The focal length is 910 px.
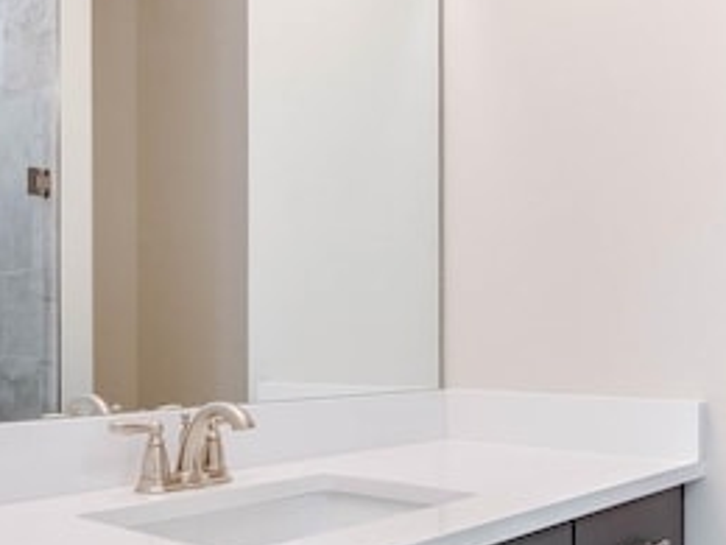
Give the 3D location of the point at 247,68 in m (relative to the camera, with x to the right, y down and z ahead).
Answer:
(-0.20, -0.34, 1.61)

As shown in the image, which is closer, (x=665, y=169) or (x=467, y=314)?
(x=665, y=169)

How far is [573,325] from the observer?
5.44 ft

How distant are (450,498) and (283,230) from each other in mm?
634

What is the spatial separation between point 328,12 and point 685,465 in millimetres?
1047

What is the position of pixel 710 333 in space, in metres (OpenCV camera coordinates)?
(0.58, 0.10, 1.48)

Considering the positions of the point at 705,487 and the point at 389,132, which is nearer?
the point at 705,487

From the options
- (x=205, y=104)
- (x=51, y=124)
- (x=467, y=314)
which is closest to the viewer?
(x=51, y=124)

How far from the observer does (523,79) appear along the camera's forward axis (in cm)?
178

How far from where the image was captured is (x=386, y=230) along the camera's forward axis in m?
1.83

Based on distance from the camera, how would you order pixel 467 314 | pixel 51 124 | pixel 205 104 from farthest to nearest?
pixel 467 314 > pixel 205 104 > pixel 51 124

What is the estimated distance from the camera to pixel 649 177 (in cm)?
157

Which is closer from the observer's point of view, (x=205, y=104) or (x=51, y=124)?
(x=51, y=124)

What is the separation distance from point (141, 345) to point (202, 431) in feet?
0.53

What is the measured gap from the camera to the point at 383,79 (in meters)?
1.85

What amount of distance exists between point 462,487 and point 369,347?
512 mm

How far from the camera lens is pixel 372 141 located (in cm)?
183

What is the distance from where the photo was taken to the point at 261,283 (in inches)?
63.0

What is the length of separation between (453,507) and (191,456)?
16.4 inches

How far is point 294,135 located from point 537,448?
28.8 inches

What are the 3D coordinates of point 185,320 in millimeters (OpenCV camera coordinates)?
(-277, 78, 1435)

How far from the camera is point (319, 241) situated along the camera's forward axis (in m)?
1.73

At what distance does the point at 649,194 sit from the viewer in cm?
157
